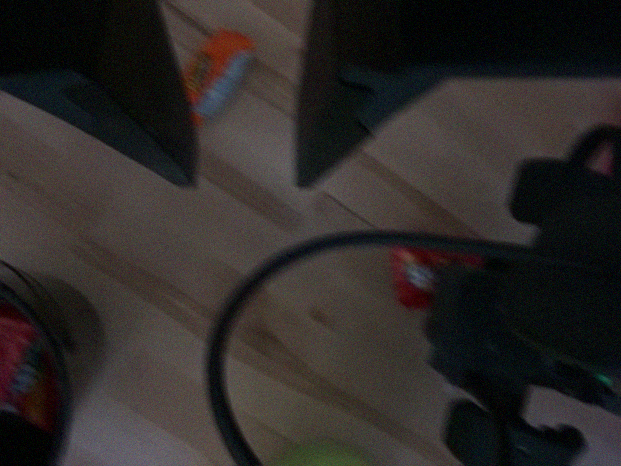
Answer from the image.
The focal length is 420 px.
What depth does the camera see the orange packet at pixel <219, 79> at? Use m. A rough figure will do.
0.30 m
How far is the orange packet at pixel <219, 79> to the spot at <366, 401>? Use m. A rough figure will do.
0.27 m
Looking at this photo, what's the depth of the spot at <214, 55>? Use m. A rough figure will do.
0.30 m
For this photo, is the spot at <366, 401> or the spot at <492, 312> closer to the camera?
the spot at <492, 312>
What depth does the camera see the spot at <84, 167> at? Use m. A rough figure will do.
0.30 m
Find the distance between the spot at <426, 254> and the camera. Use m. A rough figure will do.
0.34 m
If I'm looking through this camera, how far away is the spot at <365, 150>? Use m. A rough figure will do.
0.33 m
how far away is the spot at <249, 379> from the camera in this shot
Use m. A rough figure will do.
0.32 m
